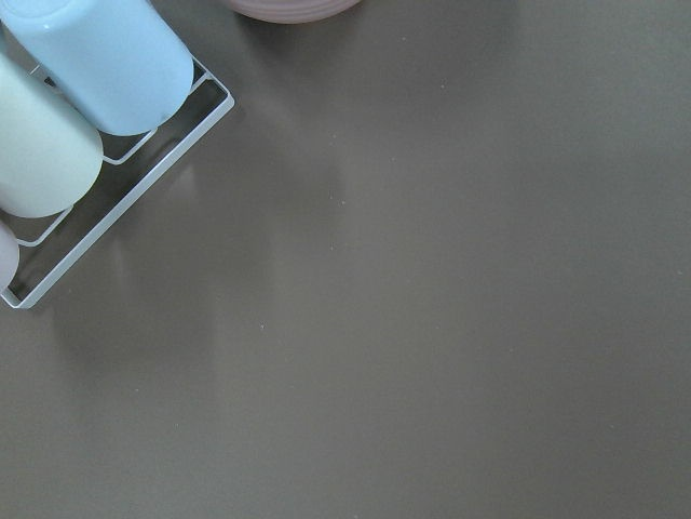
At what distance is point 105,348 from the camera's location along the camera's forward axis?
37.0 cm

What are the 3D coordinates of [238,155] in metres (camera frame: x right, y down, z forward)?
(-0.082, -0.082, 0.383)

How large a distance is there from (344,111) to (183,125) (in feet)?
0.405

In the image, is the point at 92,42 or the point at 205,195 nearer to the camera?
the point at 92,42

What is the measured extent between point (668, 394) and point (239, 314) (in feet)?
1.020

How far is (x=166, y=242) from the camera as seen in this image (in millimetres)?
377

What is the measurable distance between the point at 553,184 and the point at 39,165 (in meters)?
0.334

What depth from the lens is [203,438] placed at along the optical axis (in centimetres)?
36.0

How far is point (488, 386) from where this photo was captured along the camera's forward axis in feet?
1.170

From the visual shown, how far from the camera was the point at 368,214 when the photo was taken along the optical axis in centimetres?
37.4

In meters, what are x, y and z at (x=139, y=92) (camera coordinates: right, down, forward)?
(-0.115, -0.094, 0.279)

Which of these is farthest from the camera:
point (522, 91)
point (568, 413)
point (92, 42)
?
point (522, 91)

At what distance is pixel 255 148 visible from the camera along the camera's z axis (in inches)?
15.09

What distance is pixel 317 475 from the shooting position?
13.95 inches

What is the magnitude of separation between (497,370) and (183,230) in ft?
0.827

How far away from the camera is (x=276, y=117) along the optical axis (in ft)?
1.265

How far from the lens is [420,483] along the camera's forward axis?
0.351 meters

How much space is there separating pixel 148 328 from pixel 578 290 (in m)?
0.315

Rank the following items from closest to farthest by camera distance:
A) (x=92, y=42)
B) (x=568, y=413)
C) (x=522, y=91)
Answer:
(x=92, y=42)
(x=568, y=413)
(x=522, y=91)

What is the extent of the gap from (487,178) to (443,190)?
34mm

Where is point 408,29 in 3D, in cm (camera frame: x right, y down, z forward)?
(4.9, -18.1, 39.0)

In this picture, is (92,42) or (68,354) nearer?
(92,42)
